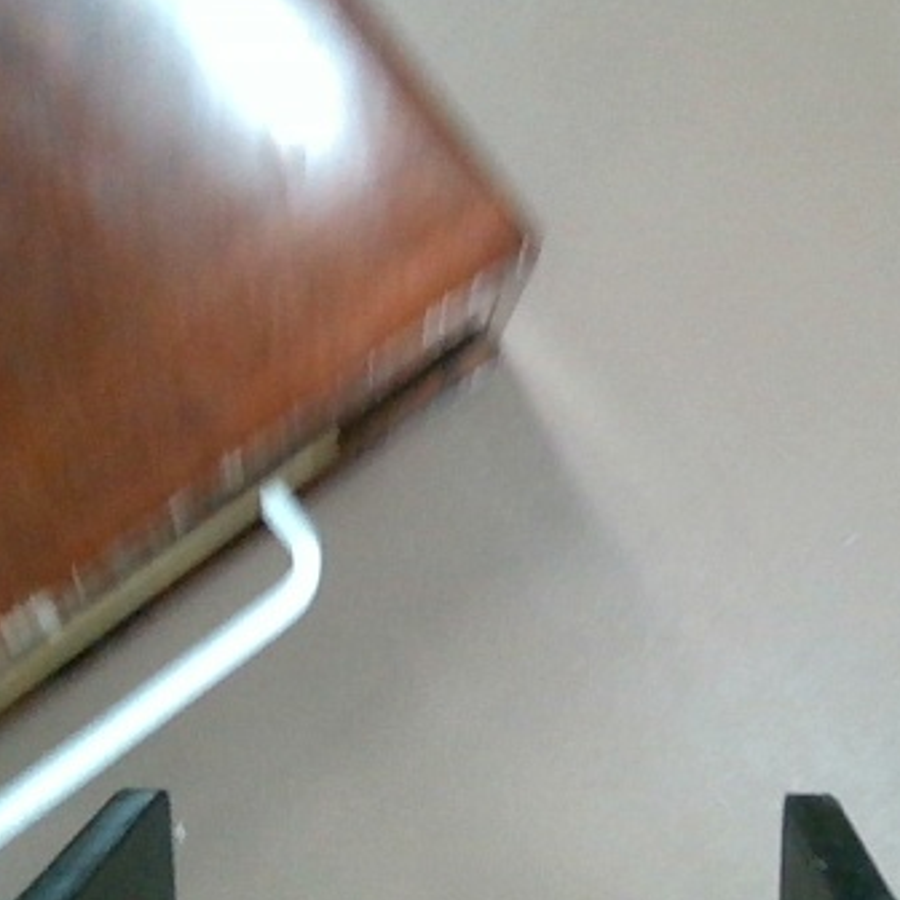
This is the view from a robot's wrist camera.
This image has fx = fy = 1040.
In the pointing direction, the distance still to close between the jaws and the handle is 0.118 m.
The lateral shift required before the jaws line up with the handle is 0.135 m to the left.
